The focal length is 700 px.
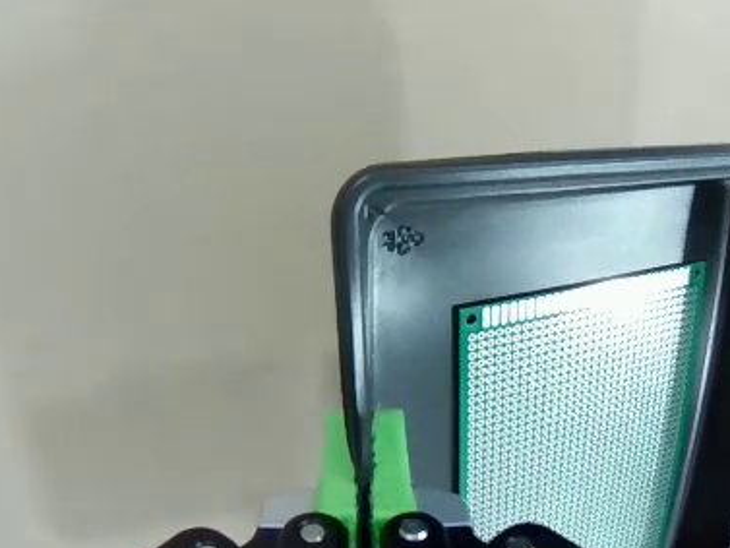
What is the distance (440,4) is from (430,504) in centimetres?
18.1

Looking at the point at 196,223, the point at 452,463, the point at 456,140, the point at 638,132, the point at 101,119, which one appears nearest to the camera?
the point at 452,463

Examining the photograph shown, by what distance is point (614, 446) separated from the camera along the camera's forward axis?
0.18 metres

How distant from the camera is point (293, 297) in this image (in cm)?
24.6

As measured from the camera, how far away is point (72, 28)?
7.69 inches

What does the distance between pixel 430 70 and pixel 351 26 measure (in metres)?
0.03

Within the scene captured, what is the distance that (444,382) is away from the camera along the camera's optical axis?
0.16m

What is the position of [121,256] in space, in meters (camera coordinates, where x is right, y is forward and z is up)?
(-0.080, 0.220, 0.005)

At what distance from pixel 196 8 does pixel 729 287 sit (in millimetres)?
180

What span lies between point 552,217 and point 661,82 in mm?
172

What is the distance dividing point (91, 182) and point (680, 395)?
189mm

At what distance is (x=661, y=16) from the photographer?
27.3cm

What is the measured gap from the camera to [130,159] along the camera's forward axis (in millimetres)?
213

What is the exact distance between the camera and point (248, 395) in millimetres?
249

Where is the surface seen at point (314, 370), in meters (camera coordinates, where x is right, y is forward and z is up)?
(-0.019, 0.256, -0.036)

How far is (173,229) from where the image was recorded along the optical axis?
0.22 m

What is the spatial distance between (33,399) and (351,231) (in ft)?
0.53

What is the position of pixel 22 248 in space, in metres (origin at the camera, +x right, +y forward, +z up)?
(-0.111, 0.207, 0.007)

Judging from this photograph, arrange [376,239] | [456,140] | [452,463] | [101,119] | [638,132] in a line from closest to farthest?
[376,239] < [452,463] < [101,119] < [456,140] < [638,132]

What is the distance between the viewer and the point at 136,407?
0.23 meters

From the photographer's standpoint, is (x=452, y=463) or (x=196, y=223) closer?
(x=452, y=463)

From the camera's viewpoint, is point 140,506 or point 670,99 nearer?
point 140,506

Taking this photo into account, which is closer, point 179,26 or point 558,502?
point 558,502
